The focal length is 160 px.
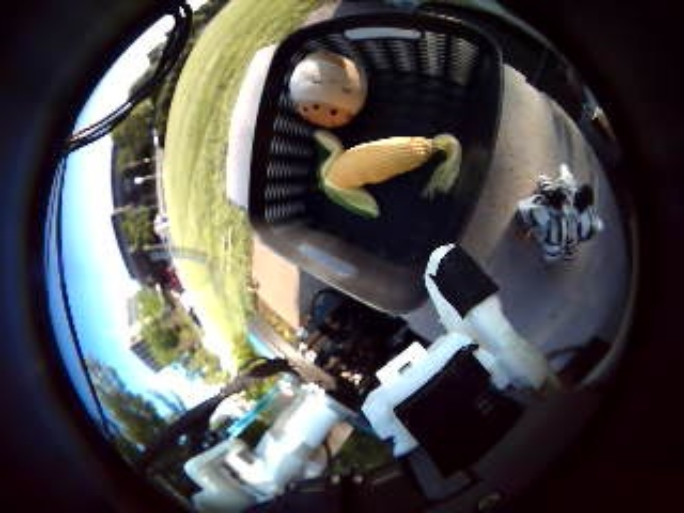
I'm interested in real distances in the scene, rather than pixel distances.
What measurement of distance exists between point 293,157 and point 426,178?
9.28 inches

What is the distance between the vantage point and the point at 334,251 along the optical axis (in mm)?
277

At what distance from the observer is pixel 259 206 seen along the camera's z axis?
264 millimetres

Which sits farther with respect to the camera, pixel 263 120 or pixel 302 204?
pixel 302 204

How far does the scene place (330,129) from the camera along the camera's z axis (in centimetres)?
27.0

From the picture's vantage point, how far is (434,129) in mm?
188

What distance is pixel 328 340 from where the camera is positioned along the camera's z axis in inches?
14.89

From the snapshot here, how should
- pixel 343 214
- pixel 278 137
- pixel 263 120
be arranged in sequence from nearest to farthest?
pixel 263 120, pixel 278 137, pixel 343 214

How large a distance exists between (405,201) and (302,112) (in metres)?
0.216

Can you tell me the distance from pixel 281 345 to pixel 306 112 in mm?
489

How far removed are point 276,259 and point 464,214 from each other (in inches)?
61.19

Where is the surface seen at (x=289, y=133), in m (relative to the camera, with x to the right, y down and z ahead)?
(-0.090, -0.207, 0.235)

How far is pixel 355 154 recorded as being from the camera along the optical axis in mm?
211

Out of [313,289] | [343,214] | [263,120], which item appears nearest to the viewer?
[263,120]

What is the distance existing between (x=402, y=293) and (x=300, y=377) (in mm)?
342

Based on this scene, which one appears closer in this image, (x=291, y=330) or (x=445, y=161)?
(x=445, y=161)

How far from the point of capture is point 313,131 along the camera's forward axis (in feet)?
0.882

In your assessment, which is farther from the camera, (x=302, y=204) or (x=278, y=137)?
(x=302, y=204)

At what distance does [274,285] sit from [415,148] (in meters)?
1.796

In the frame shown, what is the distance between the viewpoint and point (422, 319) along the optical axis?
328mm

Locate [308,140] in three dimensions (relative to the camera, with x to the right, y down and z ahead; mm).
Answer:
(-63, -219, 274)

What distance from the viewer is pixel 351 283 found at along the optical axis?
215 mm

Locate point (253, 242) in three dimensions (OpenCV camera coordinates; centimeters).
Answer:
(-95.4, -10.2, 162.6)
